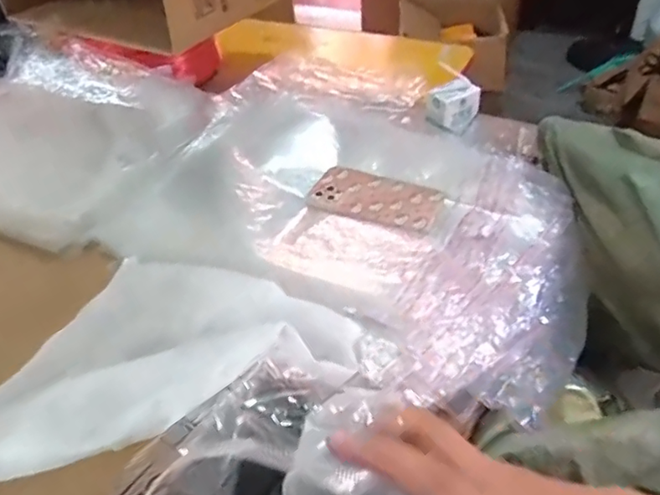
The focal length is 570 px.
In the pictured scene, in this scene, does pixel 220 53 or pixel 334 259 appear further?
pixel 220 53

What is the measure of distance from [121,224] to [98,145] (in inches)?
7.01

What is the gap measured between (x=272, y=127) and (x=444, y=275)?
369 millimetres

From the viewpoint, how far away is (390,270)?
569 millimetres

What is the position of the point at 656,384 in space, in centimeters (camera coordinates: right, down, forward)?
(41.7, 17.6, 71.1)

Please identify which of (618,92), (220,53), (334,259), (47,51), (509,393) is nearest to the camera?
(509,393)

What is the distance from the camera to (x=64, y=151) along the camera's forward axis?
2.741ft

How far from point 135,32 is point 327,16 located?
5.231 ft

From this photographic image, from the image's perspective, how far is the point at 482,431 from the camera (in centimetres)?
52.3

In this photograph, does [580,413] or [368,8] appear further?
[368,8]

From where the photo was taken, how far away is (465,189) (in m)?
0.677

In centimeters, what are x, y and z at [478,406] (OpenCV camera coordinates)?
(13.5, 14.5, 51.0)

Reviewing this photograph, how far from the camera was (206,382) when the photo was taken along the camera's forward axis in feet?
1.183

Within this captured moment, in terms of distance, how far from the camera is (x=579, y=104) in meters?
1.893

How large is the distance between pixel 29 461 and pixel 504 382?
15.64 inches

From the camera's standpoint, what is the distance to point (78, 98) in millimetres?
883

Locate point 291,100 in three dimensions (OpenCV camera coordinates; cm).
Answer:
(-5.7, -21.7, 84.2)

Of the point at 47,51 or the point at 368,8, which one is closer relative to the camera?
the point at 47,51

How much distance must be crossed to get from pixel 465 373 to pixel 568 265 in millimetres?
220

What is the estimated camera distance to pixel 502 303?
575 mm

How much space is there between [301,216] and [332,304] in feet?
0.490

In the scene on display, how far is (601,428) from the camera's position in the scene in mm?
504

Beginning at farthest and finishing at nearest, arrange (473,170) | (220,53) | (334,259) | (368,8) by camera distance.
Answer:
1. (368,8)
2. (220,53)
3. (473,170)
4. (334,259)
